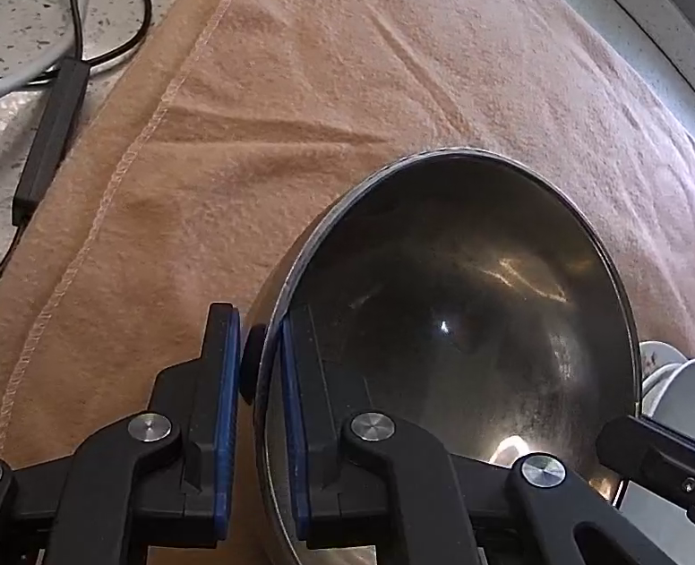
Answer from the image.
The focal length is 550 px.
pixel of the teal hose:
Not in frame.
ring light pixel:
Not visible.
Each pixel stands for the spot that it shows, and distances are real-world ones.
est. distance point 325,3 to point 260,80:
59 mm.
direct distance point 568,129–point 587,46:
97 mm.
